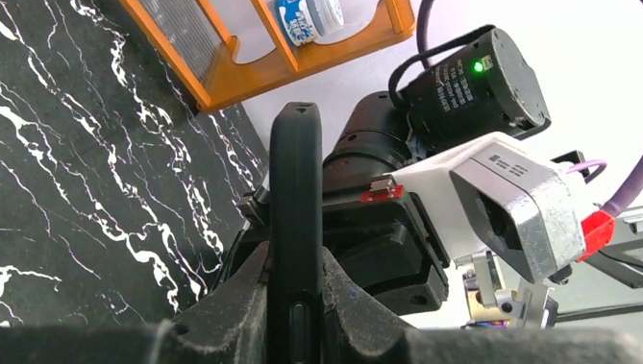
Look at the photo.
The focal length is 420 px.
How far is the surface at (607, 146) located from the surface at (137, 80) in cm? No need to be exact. 76 centimetres
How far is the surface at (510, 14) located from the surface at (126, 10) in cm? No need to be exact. 54 centimetres
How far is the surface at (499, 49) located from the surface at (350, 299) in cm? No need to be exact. 17 centimetres
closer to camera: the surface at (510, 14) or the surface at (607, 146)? the surface at (510, 14)
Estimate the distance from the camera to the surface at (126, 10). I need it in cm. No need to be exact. 47 centimetres
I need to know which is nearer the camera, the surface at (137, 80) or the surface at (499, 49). the surface at (499, 49)
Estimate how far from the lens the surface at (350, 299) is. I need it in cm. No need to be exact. 9 centimetres
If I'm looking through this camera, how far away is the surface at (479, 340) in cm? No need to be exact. 3 centimetres
